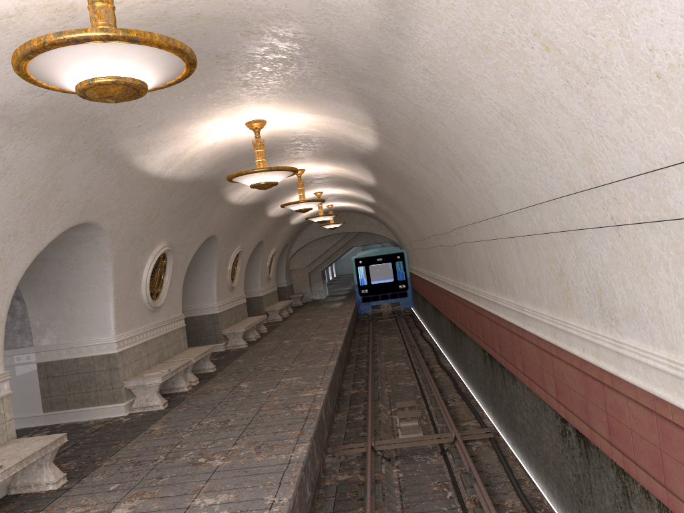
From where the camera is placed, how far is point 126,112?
627 cm

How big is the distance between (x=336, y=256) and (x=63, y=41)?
2705 centimetres

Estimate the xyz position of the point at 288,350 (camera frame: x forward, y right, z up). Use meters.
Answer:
(13.67, -1.23, -2.17)

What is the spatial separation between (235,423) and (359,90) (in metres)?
4.51

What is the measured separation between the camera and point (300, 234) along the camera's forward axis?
27.6m

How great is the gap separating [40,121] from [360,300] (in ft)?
59.1

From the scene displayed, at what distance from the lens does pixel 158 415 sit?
8782 mm

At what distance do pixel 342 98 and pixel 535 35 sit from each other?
400 cm

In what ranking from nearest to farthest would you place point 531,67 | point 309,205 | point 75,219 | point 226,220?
point 531,67
point 75,219
point 309,205
point 226,220

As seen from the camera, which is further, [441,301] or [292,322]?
[292,322]

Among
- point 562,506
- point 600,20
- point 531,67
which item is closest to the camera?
point 600,20

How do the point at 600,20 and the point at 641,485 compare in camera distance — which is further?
the point at 641,485

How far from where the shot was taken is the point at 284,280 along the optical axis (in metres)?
27.1

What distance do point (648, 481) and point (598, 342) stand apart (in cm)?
91

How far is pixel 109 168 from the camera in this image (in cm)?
721

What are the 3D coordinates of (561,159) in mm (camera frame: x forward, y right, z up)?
(3628, 1344, 591)

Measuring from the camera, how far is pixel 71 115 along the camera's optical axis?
5638 millimetres

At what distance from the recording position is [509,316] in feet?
22.4

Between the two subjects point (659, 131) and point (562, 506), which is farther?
point (562, 506)

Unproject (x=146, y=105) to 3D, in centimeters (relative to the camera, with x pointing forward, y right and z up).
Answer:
(638, -210, 162)

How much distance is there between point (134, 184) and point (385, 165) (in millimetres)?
4135

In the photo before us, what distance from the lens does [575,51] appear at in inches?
105

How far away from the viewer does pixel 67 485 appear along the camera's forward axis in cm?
616
